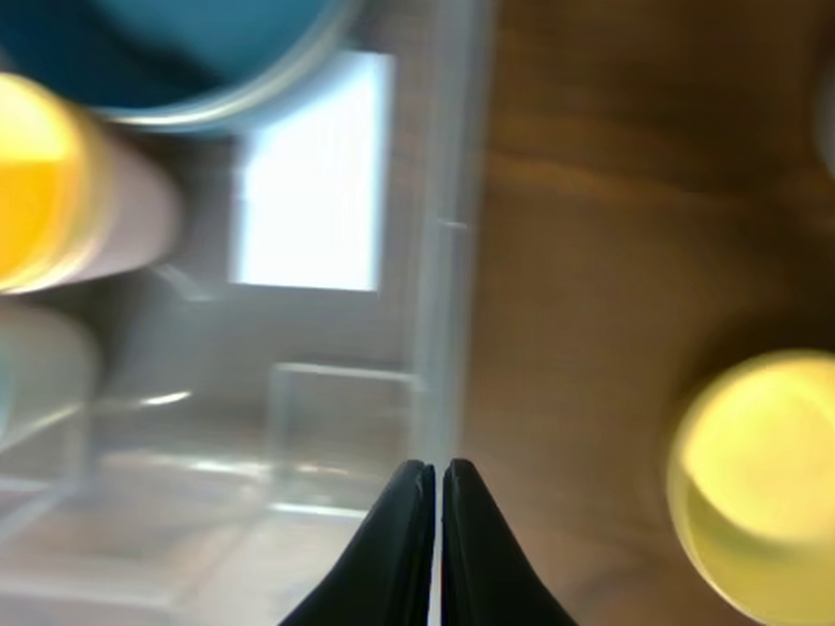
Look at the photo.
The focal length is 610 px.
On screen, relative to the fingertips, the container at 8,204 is higher.
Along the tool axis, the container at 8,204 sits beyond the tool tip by 15 centimetres.
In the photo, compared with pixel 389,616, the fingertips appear higher.
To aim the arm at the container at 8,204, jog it 17 centimetres left and 0 centimetres up.
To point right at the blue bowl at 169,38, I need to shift 13 centimetres left and 6 centimetres up.
